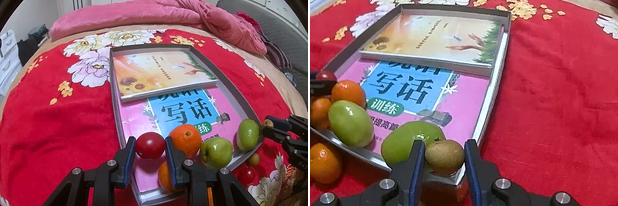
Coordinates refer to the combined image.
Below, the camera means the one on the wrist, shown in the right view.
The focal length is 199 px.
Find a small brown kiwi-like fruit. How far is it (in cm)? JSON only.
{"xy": [444, 155], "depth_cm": 10.7}
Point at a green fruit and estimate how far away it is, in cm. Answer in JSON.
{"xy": [406, 142], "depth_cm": 14.0}
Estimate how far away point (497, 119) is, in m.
0.20
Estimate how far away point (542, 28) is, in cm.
30.0
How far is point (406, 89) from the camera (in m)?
0.24
